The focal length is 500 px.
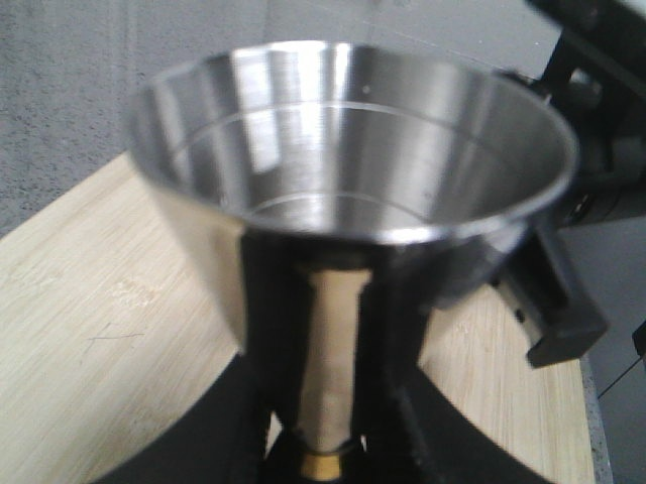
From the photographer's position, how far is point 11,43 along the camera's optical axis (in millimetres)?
403

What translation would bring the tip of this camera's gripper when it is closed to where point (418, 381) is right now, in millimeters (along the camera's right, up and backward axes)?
(16, 7, 35)

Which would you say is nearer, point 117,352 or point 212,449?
point 212,449

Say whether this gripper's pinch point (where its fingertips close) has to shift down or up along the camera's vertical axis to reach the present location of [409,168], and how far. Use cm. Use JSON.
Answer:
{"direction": "up", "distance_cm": 4.5}

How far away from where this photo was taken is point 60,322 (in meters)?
0.204

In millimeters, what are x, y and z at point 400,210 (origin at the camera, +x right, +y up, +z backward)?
(17, 3, -112)

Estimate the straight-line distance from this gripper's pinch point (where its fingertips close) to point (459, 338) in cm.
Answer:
15.4

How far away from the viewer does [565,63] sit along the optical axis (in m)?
0.182

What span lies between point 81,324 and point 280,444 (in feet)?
0.540

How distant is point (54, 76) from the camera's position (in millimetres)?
382

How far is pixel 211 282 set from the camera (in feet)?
0.223

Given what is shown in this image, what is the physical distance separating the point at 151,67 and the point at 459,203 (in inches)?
15.60

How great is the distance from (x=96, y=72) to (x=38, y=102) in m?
0.066

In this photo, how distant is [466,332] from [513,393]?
0.118 ft

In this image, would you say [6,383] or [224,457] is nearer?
[224,457]

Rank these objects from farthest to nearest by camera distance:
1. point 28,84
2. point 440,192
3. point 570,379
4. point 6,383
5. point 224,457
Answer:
point 28,84 > point 570,379 > point 6,383 > point 440,192 > point 224,457

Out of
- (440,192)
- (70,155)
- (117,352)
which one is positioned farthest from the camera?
(70,155)

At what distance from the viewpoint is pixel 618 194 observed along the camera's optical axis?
19.2 centimetres

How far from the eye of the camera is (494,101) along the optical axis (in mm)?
95

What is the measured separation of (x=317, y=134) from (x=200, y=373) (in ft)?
0.431

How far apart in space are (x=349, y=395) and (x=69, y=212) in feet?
0.739

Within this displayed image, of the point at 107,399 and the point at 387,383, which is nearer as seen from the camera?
the point at 387,383

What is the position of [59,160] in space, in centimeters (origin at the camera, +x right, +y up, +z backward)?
(-16.2, 3.7, -30.8)

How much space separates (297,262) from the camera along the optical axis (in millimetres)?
55

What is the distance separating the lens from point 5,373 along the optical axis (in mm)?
183

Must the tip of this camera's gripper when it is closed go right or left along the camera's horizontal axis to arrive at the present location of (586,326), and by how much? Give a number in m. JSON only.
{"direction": "right", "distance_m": 0.076}

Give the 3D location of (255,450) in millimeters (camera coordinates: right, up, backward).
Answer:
(-9, -31, -67)
